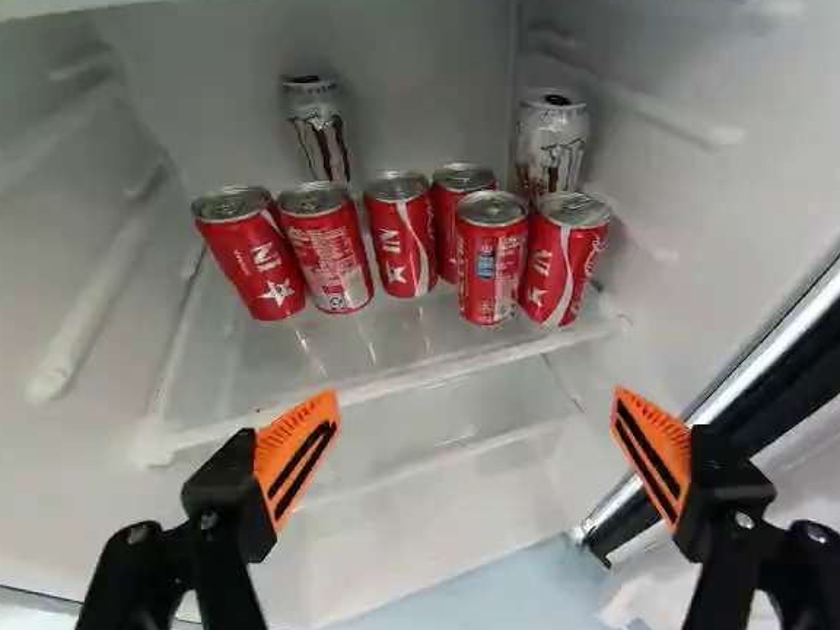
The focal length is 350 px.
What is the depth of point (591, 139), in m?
0.312
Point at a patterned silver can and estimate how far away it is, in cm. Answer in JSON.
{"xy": [317, 124], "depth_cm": 31.3}
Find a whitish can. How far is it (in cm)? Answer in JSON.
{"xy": [553, 149], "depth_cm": 28.2}
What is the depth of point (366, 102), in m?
0.366
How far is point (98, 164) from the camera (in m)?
0.248
